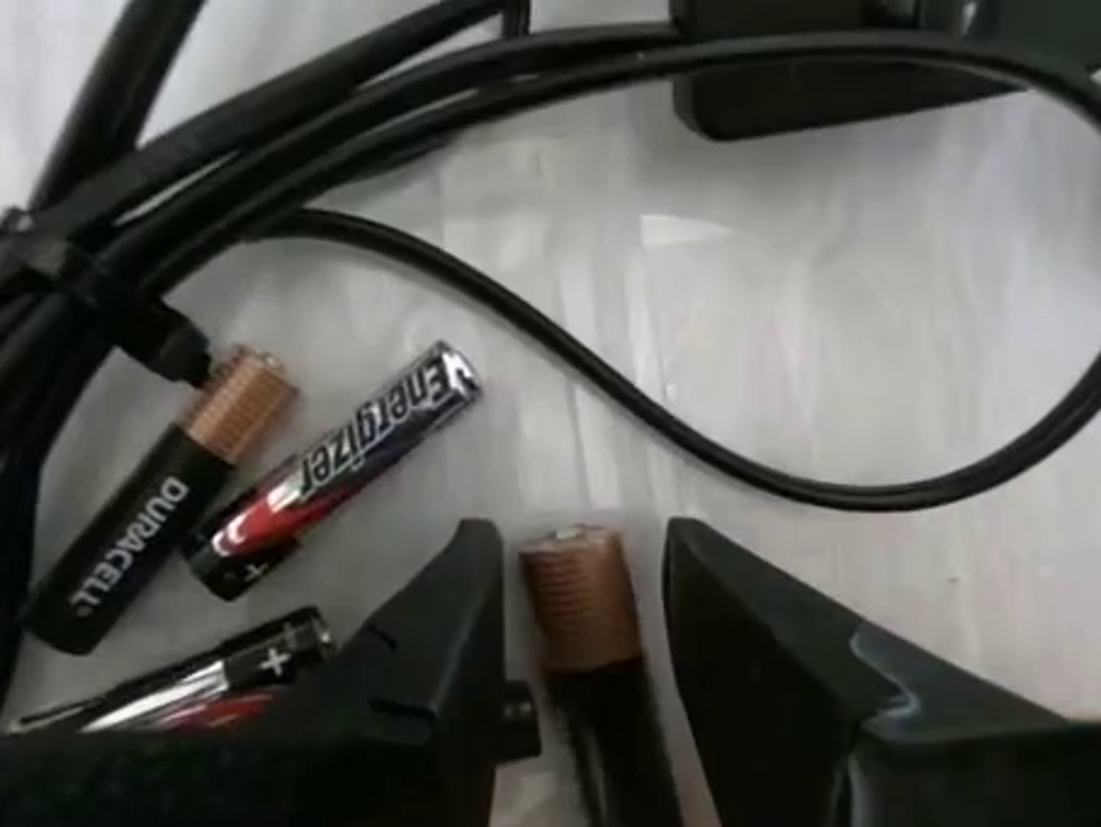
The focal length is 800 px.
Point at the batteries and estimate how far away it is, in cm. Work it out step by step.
Pixel: (280, 473)
Opposite edges: (198, 577), (465, 359)
Apparent span = √((465 - 198)² + (577 - 359)²) = 345 px
Actual span ≈ 4.4 cm
Depth = focal length · actual span / apparent span = 800 · 4.4 / 345 = 10.2 cm
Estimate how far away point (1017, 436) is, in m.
0.124
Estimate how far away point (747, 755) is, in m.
0.080
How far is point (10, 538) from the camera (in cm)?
9.5
